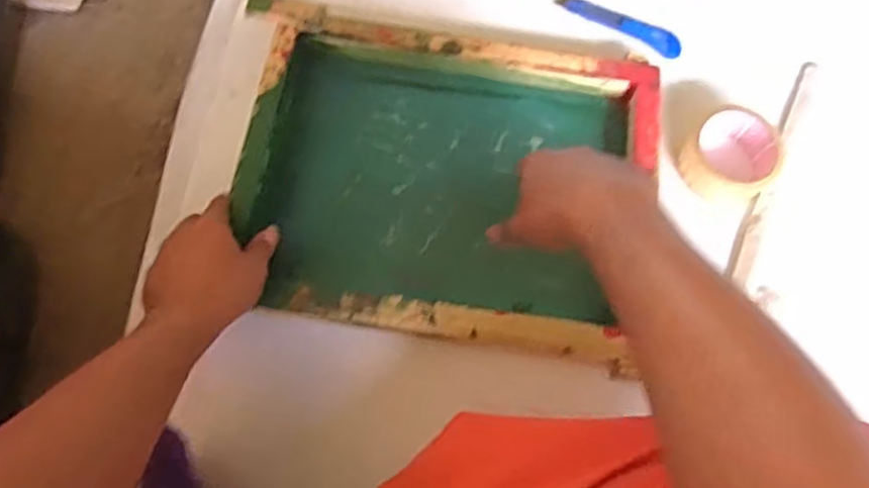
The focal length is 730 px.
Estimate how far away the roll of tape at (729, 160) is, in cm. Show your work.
Edge pixels: (678, 154), (782, 154)
True size ≈ 10.8 cm
Size in pixels = 782 - 678 = 104 px
Distance = focal length × true size / size in pixels = 730 × 10.8 / 104 = 75.8 cm
